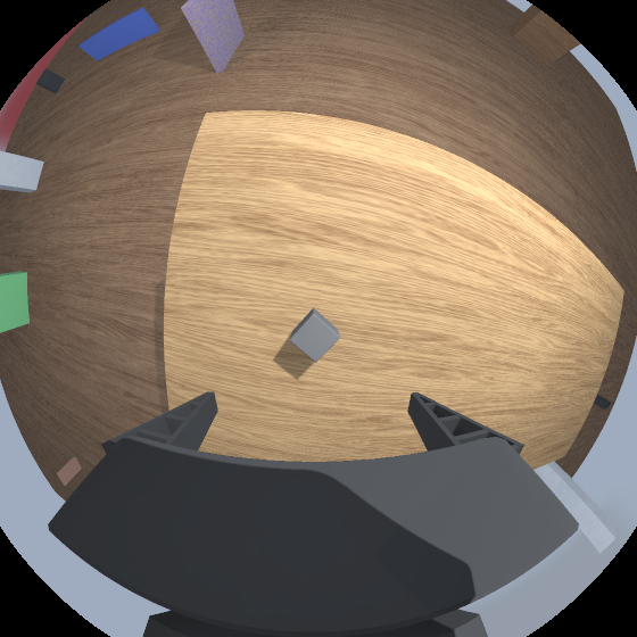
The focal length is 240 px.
Question: Find which of the block seen at [314, 334] and the spot at [75, 313] lies farther from the camera.
Answer: spot at [75, 313]

Question: What's the distance from my viewpoint to the spot at [493, 347]? Answer in mm. Number only.
Answer: 261

Question: How much extra distance from the camera does the spot at [203, 76] have compared with the spot at [291, 291]? Answer in mm. Number only.
Answer: 385

Question: Check whether the distance from the camera to the spot at [465, 320] exceeds 200 millimeters.
Answer: Yes

Question: How far are the spot at [291, 291] and the block seen at [314, 334] from each other? Answer in mm. Number only.
Answer: 55

Question: The spot at [327, 397] is how far from the camera? Answer in mm. Number only.
Answer: 269

